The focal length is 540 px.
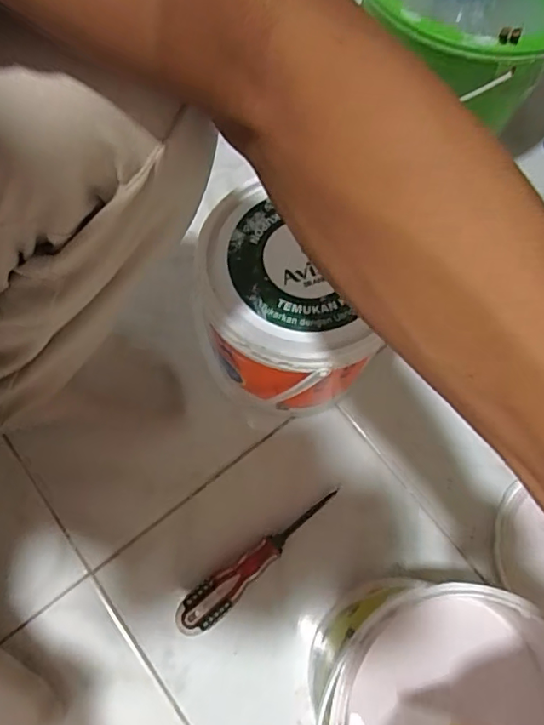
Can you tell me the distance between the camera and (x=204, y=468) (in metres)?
0.56

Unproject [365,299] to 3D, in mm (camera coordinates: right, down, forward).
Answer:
(34, -23, 193)

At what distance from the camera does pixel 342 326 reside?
1.359 ft

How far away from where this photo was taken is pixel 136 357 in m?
0.58

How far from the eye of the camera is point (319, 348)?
0.41 m

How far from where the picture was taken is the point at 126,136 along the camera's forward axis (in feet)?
0.65

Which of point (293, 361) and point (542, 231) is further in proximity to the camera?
point (293, 361)

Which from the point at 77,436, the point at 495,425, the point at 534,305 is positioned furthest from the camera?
the point at 77,436

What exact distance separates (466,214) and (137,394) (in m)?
0.46

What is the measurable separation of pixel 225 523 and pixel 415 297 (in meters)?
0.42

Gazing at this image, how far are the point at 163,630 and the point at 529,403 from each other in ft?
1.53

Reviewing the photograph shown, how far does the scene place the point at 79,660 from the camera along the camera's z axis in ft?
1.66

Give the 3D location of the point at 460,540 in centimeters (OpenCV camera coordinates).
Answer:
(19.6, 18.4, 56.2)

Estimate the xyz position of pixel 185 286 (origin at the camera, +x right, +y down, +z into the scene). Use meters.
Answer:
(-0.103, -0.091, 0.636)

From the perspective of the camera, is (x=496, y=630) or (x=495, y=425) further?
(x=496, y=630)

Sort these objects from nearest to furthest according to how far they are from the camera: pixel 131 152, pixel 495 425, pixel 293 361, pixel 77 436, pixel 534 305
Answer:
pixel 534 305 → pixel 495 425 → pixel 131 152 → pixel 293 361 → pixel 77 436

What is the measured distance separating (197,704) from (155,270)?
0.46 metres

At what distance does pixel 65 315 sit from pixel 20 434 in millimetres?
303

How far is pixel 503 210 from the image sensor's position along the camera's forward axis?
159 millimetres

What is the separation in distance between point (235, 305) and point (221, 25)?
257 mm

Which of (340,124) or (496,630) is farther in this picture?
(496,630)

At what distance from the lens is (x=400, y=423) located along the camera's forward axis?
1.999ft

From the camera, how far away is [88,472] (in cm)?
54.8
